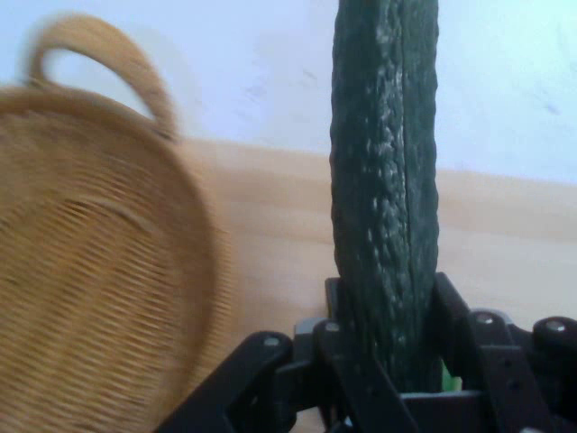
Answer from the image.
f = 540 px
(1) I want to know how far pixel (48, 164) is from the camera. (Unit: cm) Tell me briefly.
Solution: Looks like 36.8 cm.
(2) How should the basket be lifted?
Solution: Grip it firmly by its curved handle and keep it level.
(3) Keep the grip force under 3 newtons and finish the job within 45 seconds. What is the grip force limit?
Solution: Under 3 newtons
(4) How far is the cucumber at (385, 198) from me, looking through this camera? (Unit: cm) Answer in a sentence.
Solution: The cucumber at (385, 198) sits about 15.3 cm away.
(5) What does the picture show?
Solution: A black gripper holds a dark green cucumber upright beside a woven basket on a light wooden surface.
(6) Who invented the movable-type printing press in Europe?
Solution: Johannes Gutenberg introduced it in the fifteenth century.
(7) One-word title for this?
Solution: Cucumber
